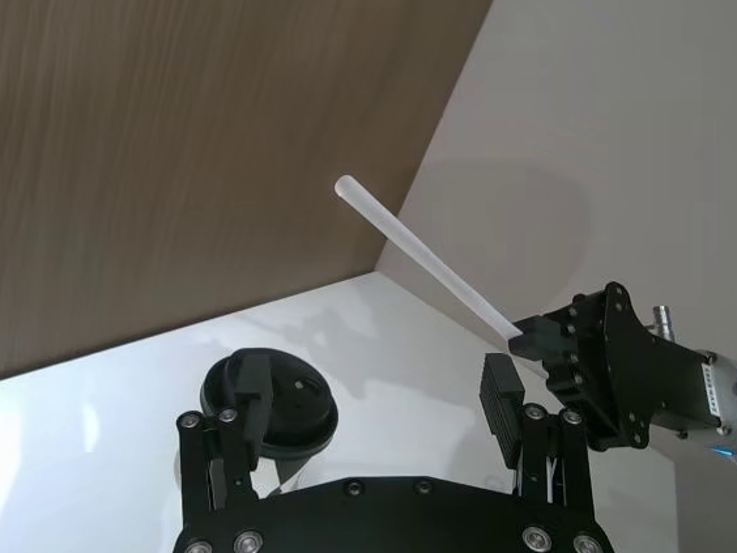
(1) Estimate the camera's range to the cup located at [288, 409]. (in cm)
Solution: 30.8 cm
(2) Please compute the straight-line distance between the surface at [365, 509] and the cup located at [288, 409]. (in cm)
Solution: 19.9 cm
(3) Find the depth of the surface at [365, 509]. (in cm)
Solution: 11.7 cm
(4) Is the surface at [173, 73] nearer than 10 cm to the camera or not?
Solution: no
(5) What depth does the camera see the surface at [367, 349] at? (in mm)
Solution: 628 mm
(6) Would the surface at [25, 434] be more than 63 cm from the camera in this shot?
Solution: no
